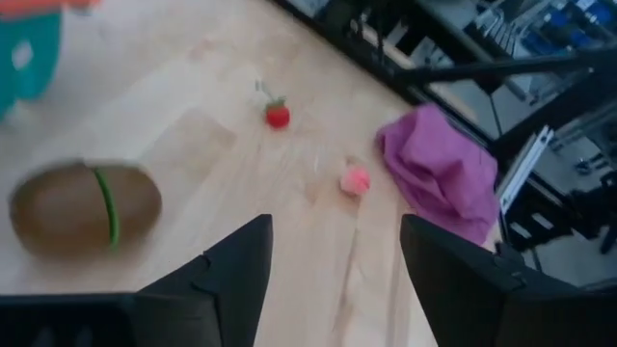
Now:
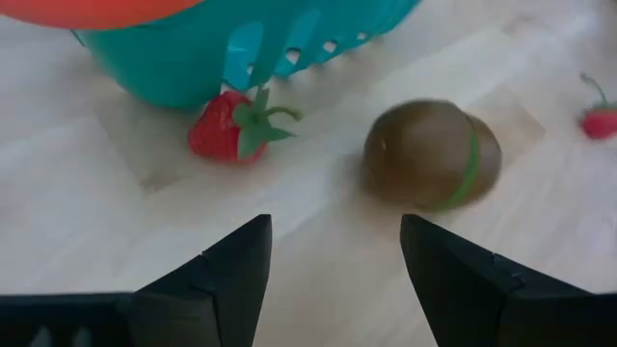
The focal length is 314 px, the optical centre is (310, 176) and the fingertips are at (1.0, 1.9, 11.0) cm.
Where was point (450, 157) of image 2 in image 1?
[87, 213]
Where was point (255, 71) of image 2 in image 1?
out of view
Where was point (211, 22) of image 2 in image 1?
out of view
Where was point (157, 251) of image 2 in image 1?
out of view
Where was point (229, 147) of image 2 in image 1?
out of view
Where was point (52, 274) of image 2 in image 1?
out of view
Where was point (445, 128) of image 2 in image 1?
[74, 189]
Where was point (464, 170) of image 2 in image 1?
[108, 218]
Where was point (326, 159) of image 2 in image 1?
out of view
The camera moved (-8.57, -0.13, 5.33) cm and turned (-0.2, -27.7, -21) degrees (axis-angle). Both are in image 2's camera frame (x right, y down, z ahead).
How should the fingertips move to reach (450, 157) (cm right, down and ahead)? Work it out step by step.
Same point in image 1: (87, 213)
Lens distortion: small
Corrected for the turn = (87, 213) rotated by (0.2, 27.7, 21) degrees = (266, 163)
Shift in x = 266 - 450 = -184 px
Pixels from centre = 266 - 310 = -44 px
Depth = (focal length * move right - pixels from centre * move ahead) / shift = (314 * (-8.57) - (-44) * 5.33) / (-184) = (-2690.98 - (-234.52)) / (-184) = -2456.46 / (-184) = 13.4 cm
Right of the camera = (x - centre x) * depth / focal length = (450 - 310) * 13.4 / 314 = 6.0 cm
Down from the camera = (y - centre y) * depth / focal length = (157 - 176) * 13.4 / 314 = -0.8 cm
From the fingertips = (right, down, depth) - fingertips = (6.0, -0.8, 13.4) - (1.0, 1.9, 11.0) = (5.0, -2.7, 2.4) cm
If I closed now, would that point be between the fingertips? no
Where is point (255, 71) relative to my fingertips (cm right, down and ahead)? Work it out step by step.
Same point in image 1: out of view, so can't triangulate
Estimated depth: about 13.9 cm
Right of the camera = (x - centre x) * depth / focal length = (255 - 310) * 13.9 / 314 = -2.4 cm
Down from the camera = (y - centre y) * depth / focal length = (71 - 176) * 13.9 / 314 = -4.6 cm
From the fingertips = (right, down, depth) - fingertips = (-2.4, -4.6, 13.9) - (1.0, 1.9, 11.0) = (-3.4, -6.5, 2.9) cm
If I closed now, would that point be between the fingertips? no
